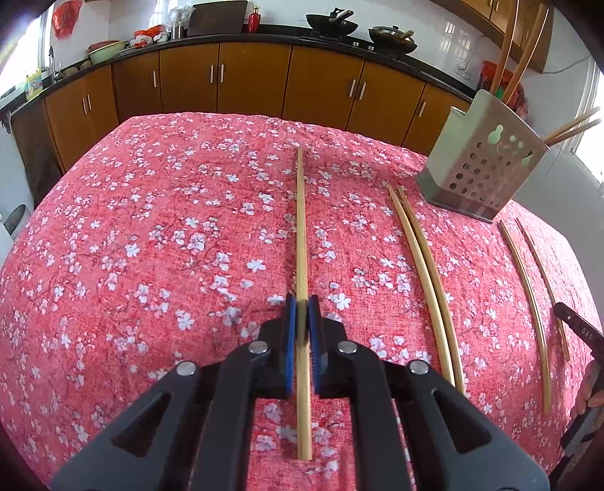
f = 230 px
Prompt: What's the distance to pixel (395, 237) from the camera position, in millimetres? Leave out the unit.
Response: 179

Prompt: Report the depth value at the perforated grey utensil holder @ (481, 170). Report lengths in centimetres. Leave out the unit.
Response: 18.1

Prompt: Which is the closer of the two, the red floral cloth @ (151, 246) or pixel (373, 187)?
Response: red floral cloth @ (151, 246)

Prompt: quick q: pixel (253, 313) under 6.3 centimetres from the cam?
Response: no

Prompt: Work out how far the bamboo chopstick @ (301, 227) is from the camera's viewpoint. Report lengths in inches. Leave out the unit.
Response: 6.4

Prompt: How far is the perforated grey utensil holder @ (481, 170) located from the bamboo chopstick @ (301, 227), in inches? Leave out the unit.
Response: 8.0

